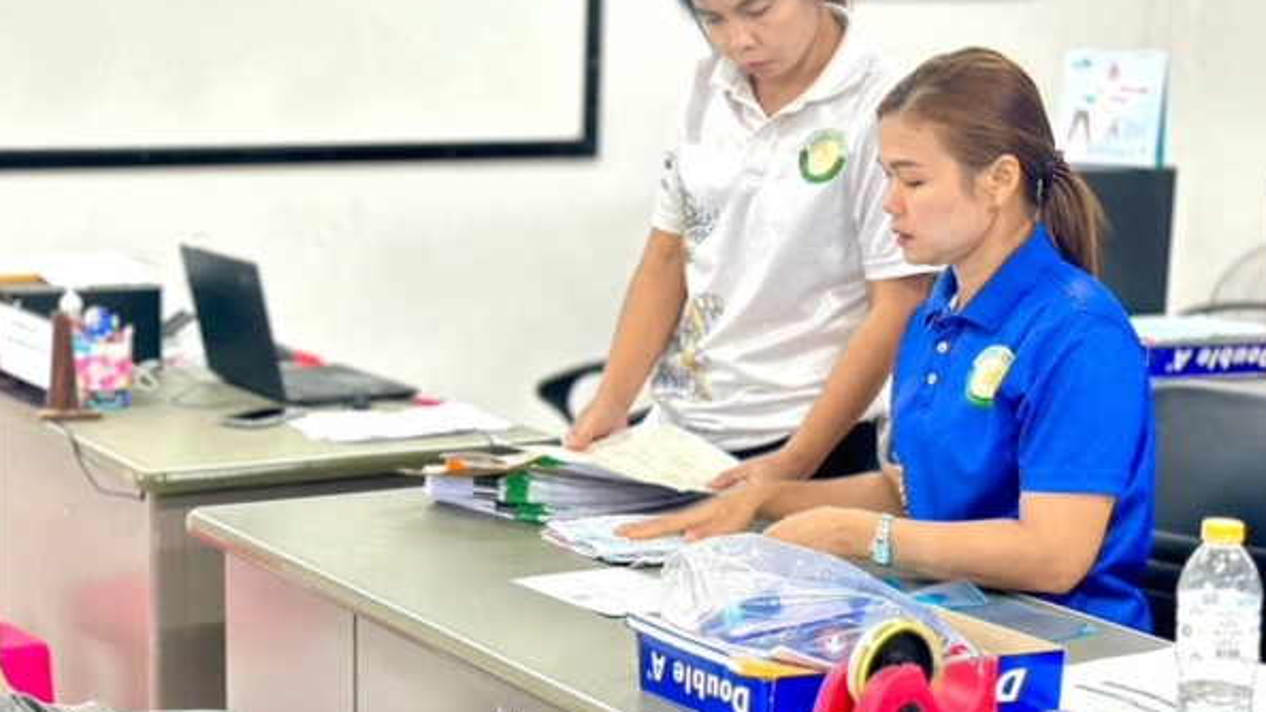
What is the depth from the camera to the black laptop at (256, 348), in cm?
360.9
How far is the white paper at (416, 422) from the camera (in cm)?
334.2
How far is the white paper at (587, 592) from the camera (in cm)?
233.4
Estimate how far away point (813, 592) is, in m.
1.980
